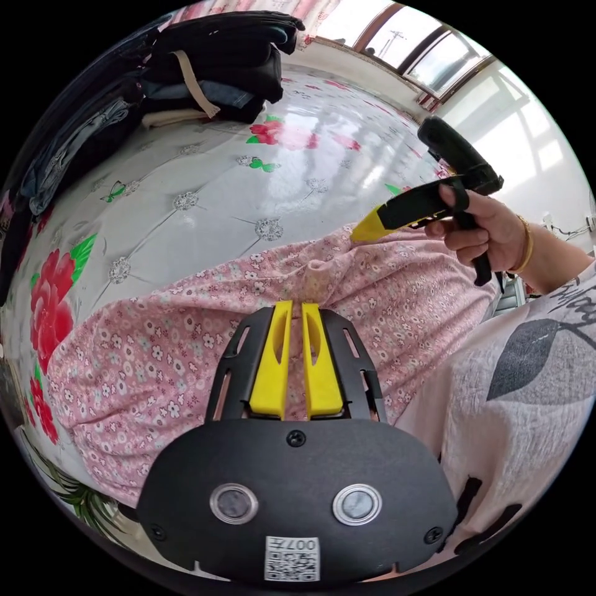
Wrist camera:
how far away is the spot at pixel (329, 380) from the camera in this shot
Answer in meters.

0.071

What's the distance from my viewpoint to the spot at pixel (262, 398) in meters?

0.063

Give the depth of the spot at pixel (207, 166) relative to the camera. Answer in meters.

0.229

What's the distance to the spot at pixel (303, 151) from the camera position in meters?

0.300

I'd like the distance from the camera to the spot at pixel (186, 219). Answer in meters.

0.200

